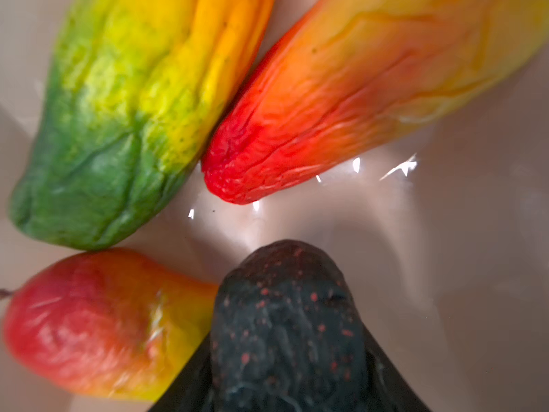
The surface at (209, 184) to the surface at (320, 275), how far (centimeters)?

5.6 cm

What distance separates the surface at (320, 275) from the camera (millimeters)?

71 mm

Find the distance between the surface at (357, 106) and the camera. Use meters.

0.062 m

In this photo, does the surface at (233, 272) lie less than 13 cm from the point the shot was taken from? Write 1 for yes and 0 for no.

1

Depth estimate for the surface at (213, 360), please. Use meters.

0.070 m

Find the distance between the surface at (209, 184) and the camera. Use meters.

0.097 m

